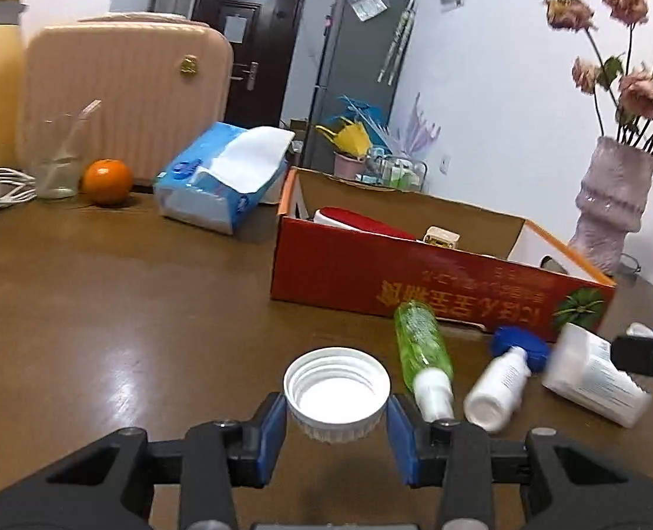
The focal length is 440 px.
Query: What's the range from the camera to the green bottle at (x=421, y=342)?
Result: 0.281 m
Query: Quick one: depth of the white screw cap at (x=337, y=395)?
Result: 0.155 m
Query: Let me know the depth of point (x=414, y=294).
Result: 0.355 m
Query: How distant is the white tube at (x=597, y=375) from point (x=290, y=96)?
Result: 4.778 m
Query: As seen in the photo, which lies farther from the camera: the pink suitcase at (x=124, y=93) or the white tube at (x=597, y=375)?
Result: the pink suitcase
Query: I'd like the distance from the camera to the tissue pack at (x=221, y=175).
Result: 0.463 m
